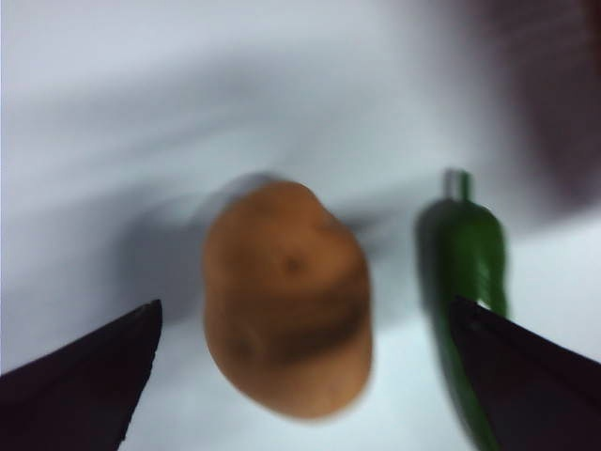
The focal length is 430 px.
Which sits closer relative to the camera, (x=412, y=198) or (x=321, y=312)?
(x=321, y=312)

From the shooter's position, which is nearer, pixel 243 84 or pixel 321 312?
pixel 321 312

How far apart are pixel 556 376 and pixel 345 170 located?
0.161 meters

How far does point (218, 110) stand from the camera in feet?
0.709

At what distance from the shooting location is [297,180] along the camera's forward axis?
218mm

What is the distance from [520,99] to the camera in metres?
0.233

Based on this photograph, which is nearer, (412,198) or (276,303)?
(276,303)

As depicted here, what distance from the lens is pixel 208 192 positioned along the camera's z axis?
0.213 m

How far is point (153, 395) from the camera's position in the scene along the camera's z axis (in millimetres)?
93

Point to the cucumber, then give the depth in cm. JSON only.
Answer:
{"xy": [473, 272], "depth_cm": 19.2}

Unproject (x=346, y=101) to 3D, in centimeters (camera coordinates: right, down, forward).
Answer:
(2.0, -6.5, 22.3)

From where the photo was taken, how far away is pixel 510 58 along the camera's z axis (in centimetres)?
23.3

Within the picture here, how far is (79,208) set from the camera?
0.675ft

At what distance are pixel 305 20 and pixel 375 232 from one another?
0.383ft

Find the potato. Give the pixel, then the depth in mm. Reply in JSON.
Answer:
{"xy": [286, 297], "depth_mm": 153}

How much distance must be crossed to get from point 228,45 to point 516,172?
0.166 meters

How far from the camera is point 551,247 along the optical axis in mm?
232

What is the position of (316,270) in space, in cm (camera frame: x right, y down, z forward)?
(0.3, 1.6, 15.5)

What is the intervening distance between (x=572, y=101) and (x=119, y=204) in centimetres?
24.6
